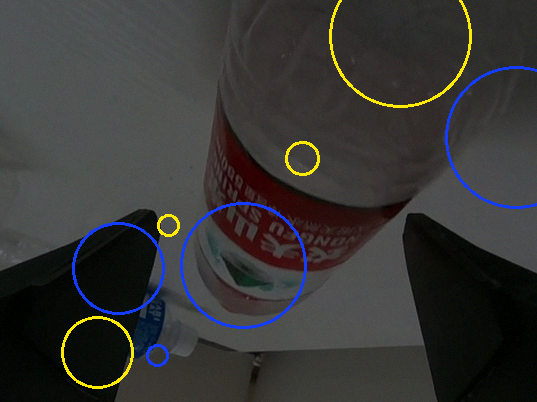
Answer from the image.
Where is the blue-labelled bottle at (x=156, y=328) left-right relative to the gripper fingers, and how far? Something like 125 millimetres to the left.
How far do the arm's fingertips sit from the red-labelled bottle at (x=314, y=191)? The fingertips are 50 millimetres from the red-labelled bottle at (x=314, y=191).
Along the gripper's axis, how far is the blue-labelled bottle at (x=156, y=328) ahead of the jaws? Around 68 millimetres forward.
